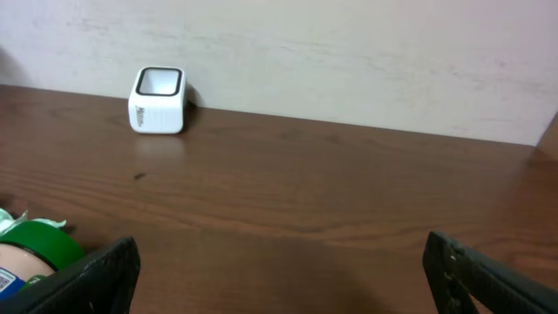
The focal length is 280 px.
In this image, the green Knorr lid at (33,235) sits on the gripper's left.
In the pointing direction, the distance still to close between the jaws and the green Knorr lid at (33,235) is 10 cm.
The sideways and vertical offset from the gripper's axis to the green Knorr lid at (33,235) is 19 cm to the left and 7 cm down.
